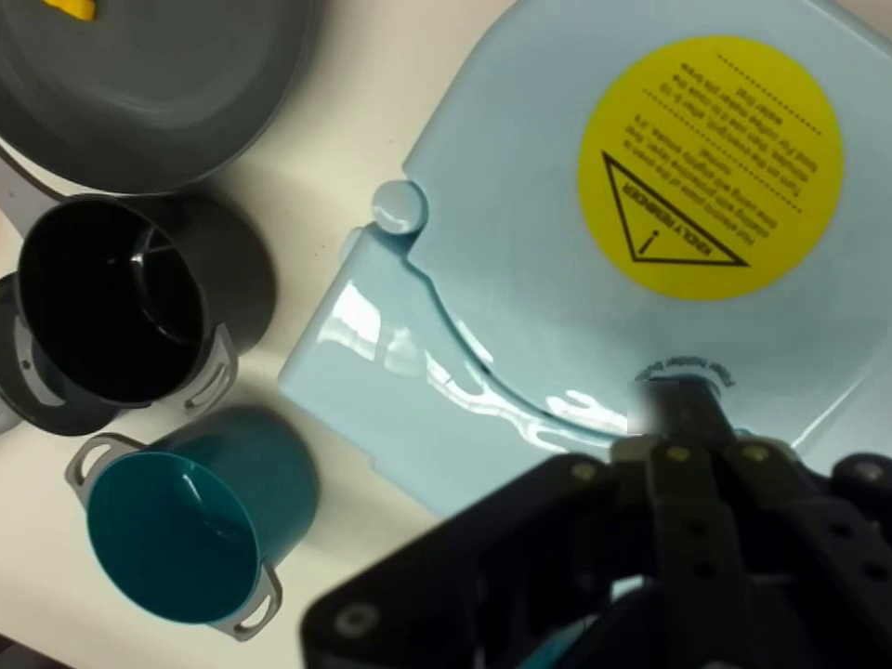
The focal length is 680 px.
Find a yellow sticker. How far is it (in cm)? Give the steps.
Pixel: (712, 166)
Edges: (578, 168), (842, 168)
Size in the image = 842 - 578 = 264 px
Real size ≈ 6.5 cm
Depth = focal length * real size / size in the image = 680 * 6.5 / 264 = 16.7 cm
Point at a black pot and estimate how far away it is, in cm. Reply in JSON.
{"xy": [108, 296], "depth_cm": 41.7}
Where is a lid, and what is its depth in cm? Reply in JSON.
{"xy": [528, 231], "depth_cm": 18.4}
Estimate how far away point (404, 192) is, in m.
0.188
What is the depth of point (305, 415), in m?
0.456
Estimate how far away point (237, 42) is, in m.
0.392
